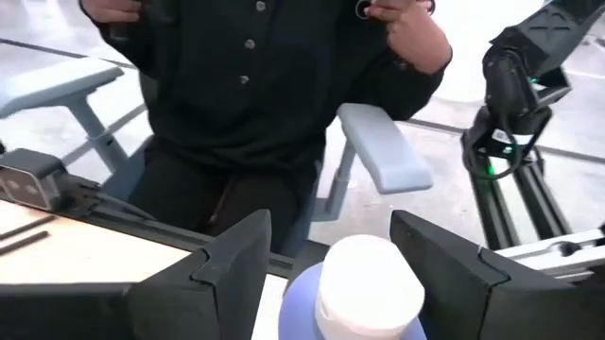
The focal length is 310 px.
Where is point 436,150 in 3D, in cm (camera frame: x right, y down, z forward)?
(81.7, -13.8, 190.1)

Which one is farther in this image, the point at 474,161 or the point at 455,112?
the point at 455,112

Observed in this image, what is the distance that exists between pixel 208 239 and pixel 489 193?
0.973 feet

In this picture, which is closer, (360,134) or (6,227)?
(6,227)

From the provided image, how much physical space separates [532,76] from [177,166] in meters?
0.567

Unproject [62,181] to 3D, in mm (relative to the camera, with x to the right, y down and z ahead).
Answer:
(-214, 8, 268)

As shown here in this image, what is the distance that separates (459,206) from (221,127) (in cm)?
139.4

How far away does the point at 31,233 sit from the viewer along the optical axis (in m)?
0.268

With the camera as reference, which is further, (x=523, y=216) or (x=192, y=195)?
(x=192, y=195)

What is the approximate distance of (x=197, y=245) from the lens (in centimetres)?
27.1

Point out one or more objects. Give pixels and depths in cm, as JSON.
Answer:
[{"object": "seated person", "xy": [265, 85], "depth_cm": 47.8}]

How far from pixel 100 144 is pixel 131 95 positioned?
1.565 m

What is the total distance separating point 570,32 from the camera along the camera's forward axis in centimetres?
29.8

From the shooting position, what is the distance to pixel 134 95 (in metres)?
2.001

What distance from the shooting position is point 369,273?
8.0 centimetres

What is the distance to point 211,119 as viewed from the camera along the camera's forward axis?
1.691ft

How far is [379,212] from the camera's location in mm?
1454

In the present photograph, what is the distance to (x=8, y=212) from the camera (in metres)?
0.283
